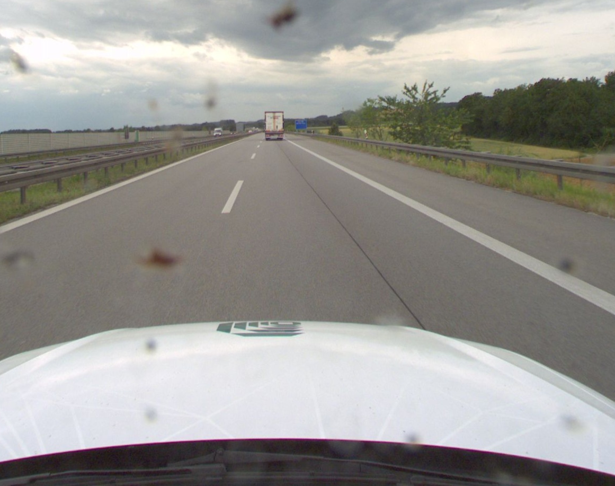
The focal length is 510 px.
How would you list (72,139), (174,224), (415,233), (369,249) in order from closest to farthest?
(369,249), (415,233), (174,224), (72,139)

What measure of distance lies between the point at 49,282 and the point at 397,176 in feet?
41.0

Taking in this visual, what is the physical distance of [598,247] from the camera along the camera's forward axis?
6.89m

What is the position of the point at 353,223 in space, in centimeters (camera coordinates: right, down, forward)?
(69, -33, 840)

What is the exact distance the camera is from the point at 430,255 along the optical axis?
20.9ft

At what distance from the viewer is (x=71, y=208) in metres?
10.1

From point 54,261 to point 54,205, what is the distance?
5.03 meters

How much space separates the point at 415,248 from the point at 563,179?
8.54 metres

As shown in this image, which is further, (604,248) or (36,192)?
(36,192)

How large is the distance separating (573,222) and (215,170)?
505 inches

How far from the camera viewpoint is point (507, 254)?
658 centimetres

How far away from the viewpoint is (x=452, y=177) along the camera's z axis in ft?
51.4

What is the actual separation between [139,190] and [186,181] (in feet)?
7.22

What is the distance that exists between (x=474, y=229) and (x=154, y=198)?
22.3ft

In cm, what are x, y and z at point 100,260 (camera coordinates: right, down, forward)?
(-248, 22, 610)

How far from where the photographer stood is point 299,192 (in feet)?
40.4

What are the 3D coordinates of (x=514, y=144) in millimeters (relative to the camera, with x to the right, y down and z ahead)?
(9928, -4798, 25670)

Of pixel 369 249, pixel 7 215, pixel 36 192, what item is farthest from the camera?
pixel 36 192

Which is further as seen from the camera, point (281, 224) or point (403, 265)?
point (281, 224)

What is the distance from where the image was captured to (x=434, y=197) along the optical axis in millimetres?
11438

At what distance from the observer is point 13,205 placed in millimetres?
10353

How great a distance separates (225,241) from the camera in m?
7.04

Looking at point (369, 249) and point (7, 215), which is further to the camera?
point (7, 215)
